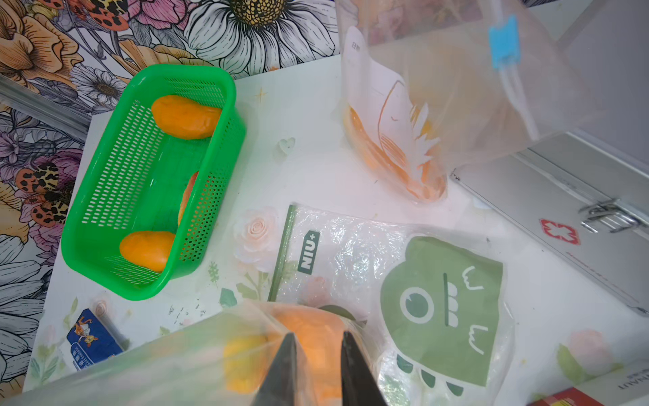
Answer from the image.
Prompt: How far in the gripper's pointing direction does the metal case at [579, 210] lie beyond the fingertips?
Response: 133 millimeters

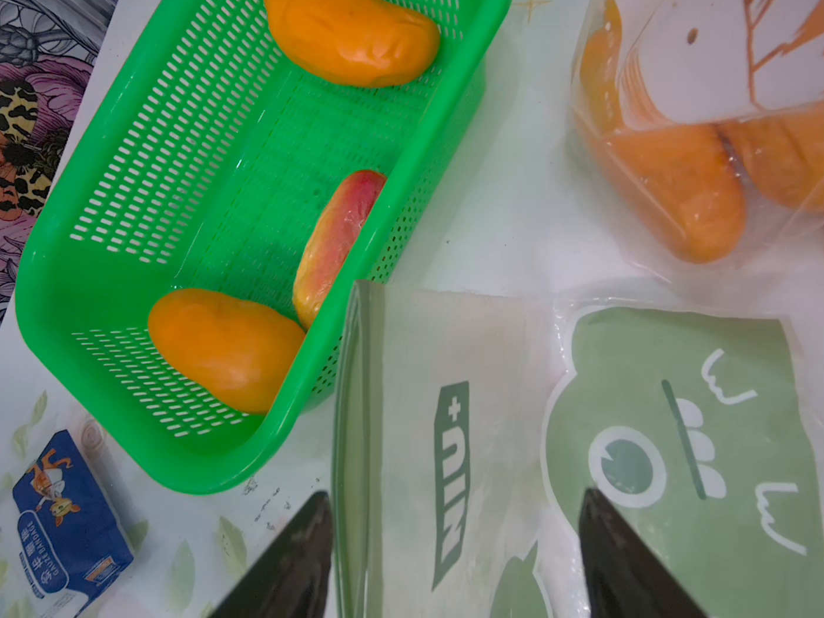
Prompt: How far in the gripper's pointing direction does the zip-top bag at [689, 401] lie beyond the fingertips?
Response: 117 millimeters

